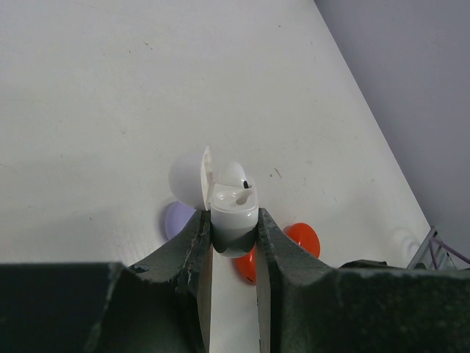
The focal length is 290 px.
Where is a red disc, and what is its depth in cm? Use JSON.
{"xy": [301, 233], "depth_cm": 32.8}
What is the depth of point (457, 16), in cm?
62.9
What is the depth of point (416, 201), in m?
0.696
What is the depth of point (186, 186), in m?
0.123
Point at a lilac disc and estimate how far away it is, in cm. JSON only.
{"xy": [178, 215], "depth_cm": 23.6}
